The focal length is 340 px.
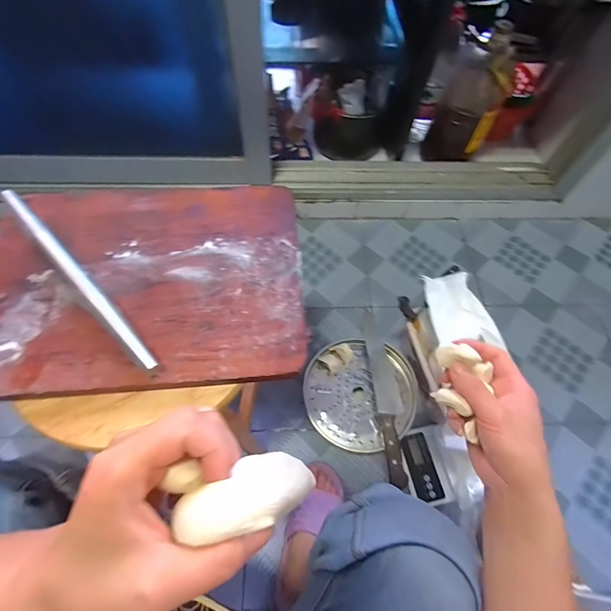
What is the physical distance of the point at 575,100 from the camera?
0.87 metres

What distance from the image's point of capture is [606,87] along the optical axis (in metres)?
0.78

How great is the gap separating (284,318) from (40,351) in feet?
0.78

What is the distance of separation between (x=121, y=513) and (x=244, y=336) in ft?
0.67

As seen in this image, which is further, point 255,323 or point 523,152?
point 523,152

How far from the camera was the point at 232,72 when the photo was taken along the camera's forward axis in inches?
26.15

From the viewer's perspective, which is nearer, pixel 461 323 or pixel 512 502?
pixel 512 502

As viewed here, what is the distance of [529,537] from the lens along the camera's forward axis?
26.1 cm

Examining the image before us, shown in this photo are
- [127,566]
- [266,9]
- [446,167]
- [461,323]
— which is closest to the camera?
[127,566]

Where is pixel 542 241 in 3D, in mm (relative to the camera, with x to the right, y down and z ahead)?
(660, -179, 938)

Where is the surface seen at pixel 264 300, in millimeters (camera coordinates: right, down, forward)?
(-44, -6, 362)

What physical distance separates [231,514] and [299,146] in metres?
0.99

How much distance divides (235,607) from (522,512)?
22.27 inches

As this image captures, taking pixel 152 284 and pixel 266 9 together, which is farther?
pixel 266 9

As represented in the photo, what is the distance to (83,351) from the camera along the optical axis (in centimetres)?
32.5

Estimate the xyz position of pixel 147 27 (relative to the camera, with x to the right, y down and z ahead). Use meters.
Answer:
(-0.335, -0.589, 0.713)

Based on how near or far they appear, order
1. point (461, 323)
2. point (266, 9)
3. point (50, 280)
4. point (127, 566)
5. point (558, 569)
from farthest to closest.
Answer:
point (266, 9)
point (461, 323)
point (50, 280)
point (558, 569)
point (127, 566)

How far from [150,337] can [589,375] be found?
3.064 ft

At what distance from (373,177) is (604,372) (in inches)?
28.71

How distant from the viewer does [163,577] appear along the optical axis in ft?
0.48

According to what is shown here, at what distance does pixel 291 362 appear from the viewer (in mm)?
331

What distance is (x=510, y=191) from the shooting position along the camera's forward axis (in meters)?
0.92

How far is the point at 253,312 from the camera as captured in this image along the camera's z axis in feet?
1.16
